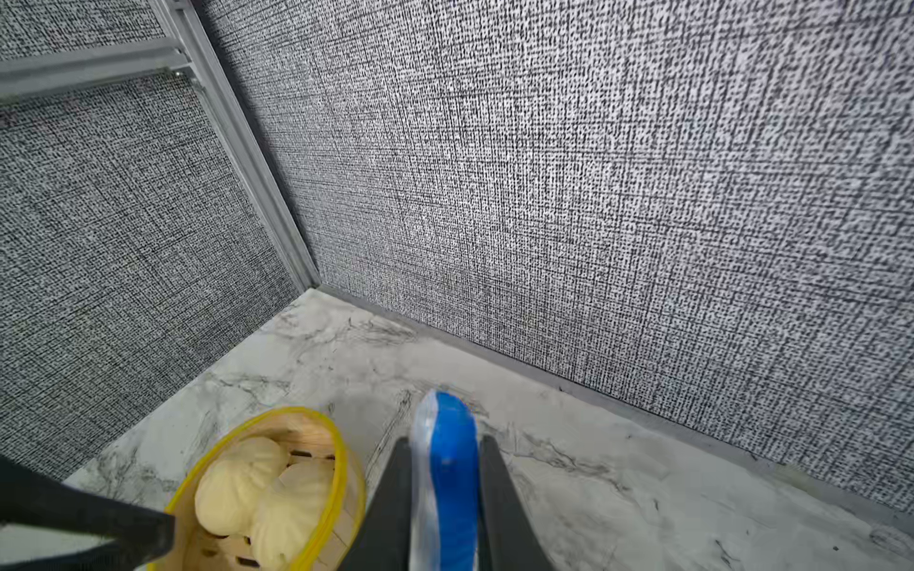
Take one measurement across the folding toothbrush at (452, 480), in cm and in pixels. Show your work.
True size ≈ 1.7 cm
Endpoints: (412, 480), (479, 480)
Size in pixels = 479 − 412 = 67 px
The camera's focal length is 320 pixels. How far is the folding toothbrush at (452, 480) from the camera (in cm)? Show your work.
Depth = focal length × true size ÷ size in pixels = 320 × 1.7 ÷ 67 = 8.1 cm
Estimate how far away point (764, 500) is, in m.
0.27
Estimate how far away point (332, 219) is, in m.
0.55
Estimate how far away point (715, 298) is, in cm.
25.4
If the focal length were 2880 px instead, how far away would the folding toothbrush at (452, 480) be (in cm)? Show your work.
Depth = focal length × true size ÷ size in pixels = 2880 × 1.7 ÷ 67 = 73.1 cm
